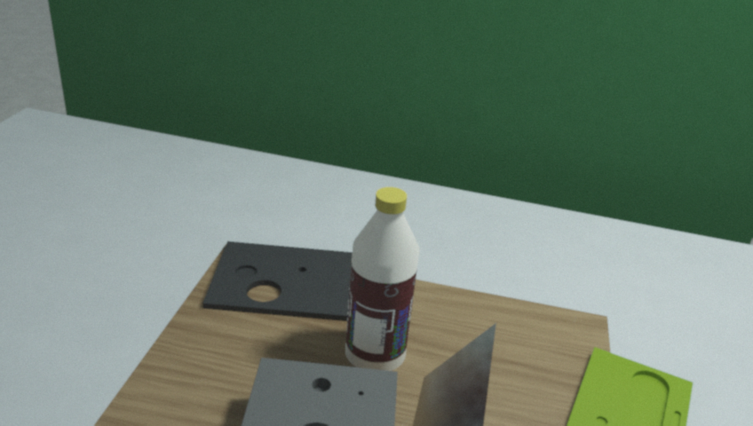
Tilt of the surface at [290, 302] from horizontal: 0 deg
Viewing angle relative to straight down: 58 deg
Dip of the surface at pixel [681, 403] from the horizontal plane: 0 deg
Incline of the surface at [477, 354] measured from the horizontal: 56 deg
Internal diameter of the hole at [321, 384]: 18 mm
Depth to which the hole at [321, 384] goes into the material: 12 mm
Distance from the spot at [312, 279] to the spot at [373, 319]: 172 mm
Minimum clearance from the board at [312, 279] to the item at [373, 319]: 18 mm
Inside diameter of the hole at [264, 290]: 41 mm
